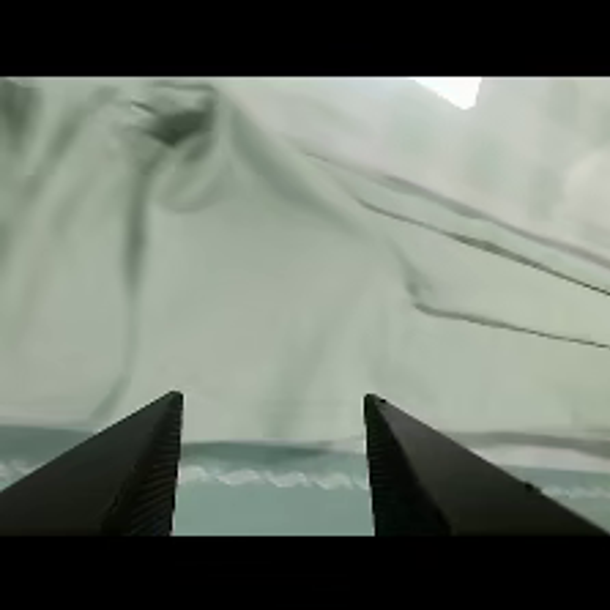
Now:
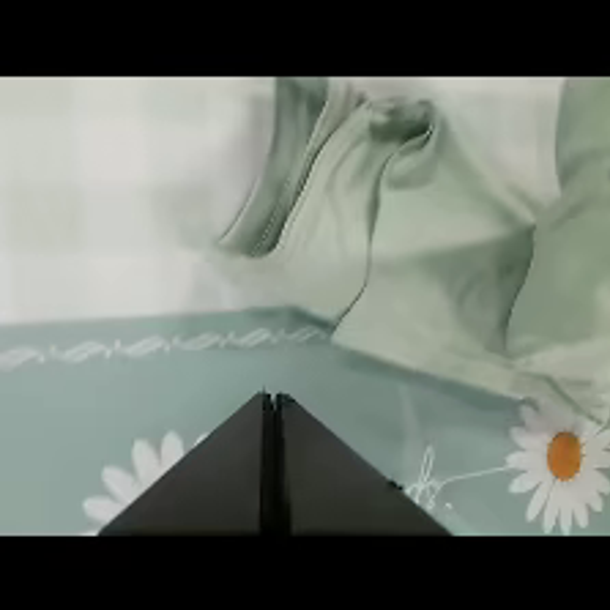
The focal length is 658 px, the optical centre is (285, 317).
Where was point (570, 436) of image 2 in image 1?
out of view
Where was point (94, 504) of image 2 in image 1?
out of view
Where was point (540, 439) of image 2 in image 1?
out of view
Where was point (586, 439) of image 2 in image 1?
out of view
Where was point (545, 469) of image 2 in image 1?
out of view
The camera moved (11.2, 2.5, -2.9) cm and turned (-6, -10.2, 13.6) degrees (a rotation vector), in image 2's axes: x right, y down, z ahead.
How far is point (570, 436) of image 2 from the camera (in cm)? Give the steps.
In image 1: out of view, so can't triangulate
Depth by eye ≈ 52.0 cm
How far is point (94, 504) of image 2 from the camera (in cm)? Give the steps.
In image 1: out of view, so can't triangulate
Depth by eye ≈ 36.3 cm
